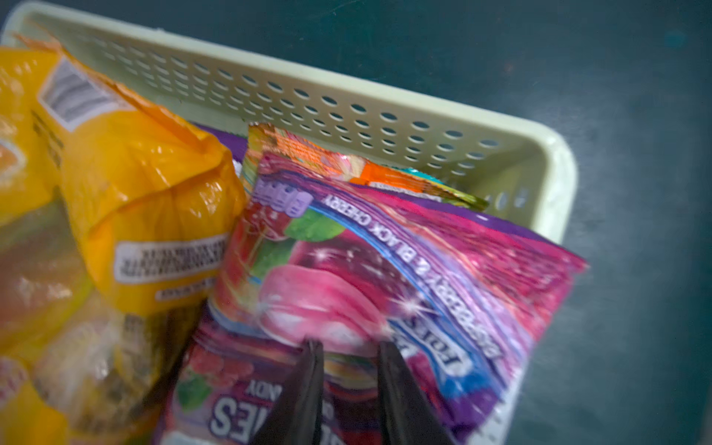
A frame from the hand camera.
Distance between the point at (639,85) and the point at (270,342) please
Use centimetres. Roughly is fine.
roughly 25 centimetres
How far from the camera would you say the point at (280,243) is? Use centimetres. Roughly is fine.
10 centimetres from the camera.
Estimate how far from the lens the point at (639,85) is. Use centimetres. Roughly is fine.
Depth: 16 centimetres.
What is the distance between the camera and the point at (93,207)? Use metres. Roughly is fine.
It's 0.08 metres away.
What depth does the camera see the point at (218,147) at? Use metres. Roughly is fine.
About 0.11 metres.
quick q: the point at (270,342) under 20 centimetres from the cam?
Yes.
